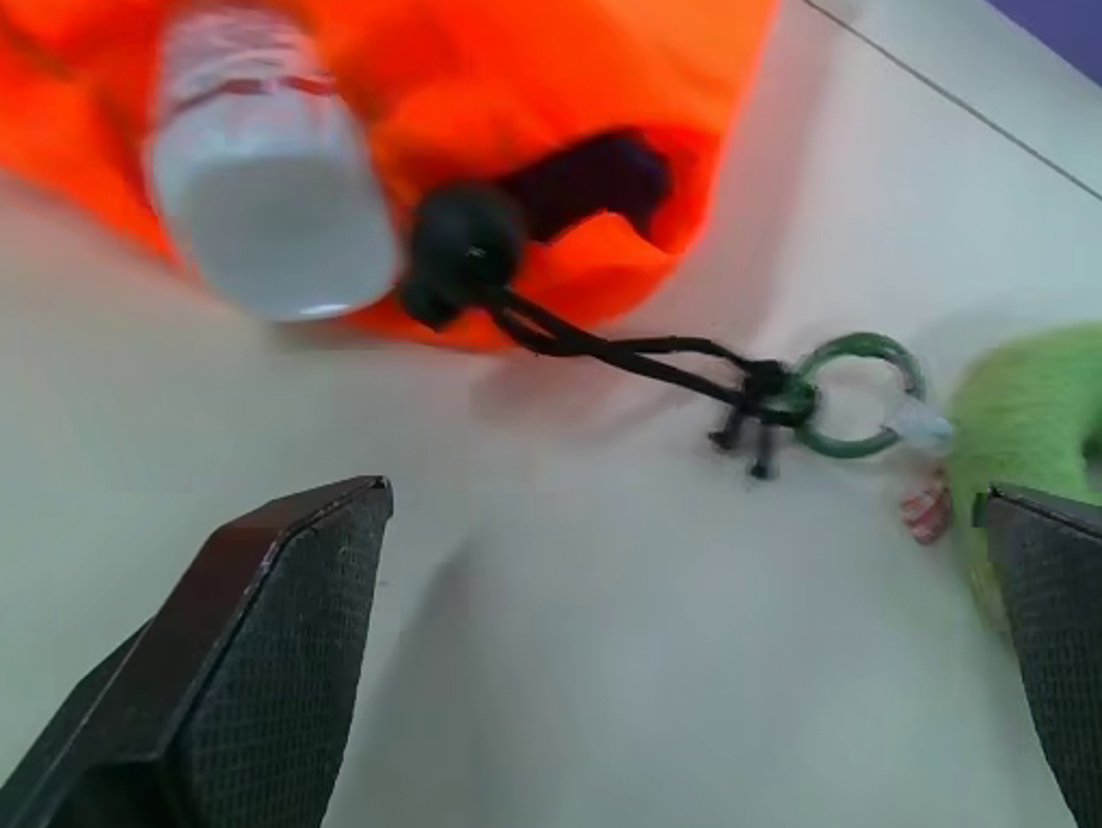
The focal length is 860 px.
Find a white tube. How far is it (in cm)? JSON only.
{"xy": [271, 167], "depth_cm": 11.3}
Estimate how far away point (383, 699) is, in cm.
11.0
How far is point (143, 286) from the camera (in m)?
0.141
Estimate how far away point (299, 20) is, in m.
0.124
